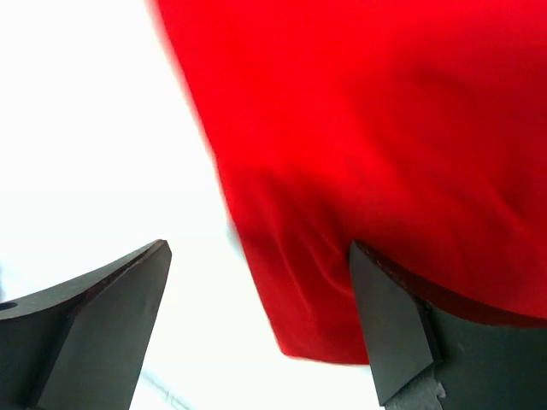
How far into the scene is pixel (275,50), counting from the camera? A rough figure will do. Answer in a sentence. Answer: Pixel (275,50) lies at roughly 5 in from the camera.
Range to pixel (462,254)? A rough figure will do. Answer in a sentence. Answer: In camera coordinates, pixel (462,254) has a depth of 5 in.
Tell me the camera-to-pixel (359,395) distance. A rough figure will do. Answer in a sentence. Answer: From where the picture was taken, pixel (359,395) is about 7 in away.
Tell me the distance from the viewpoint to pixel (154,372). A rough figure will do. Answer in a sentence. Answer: In this image, the depth of pixel (154,372) is roughly 12 in.
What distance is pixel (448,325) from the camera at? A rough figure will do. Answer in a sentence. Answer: The camera is separated from pixel (448,325) by 3 in.
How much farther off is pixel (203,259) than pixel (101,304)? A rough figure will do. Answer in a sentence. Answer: In this image, pixel (203,259) is behind pixel (101,304) by roughly 5 in.
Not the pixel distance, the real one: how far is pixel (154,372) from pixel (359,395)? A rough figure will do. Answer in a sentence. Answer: The Euclidean distance from pixel (154,372) to pixel (359,395) measures 8 in.
